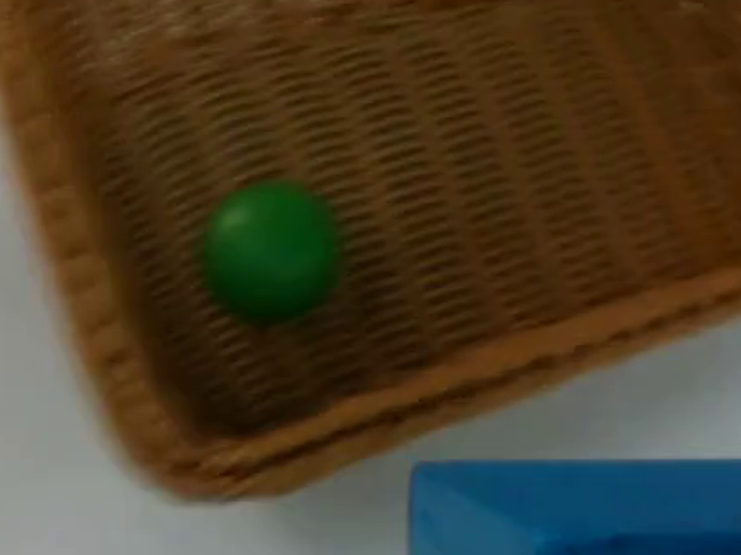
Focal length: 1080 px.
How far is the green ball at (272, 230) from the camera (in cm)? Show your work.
True span ≈ 4.3 cm
Endpoints: (272, 182), (272, 321)
Apparent span = 321 − 182 = 139 px
Depth = focal length × true span ÷ apparent span = 1080 × 4.3 ÷ 139 = 33.4 cm
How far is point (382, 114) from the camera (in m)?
0.388
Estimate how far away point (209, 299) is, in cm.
35.9
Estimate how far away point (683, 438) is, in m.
0.383
